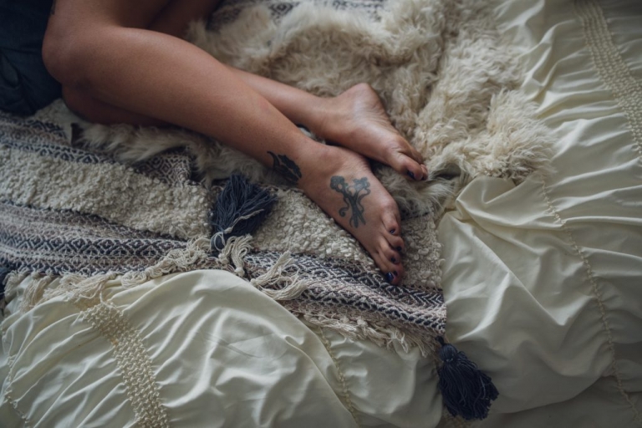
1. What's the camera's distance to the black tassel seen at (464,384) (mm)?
680
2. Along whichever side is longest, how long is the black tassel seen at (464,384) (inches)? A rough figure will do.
4
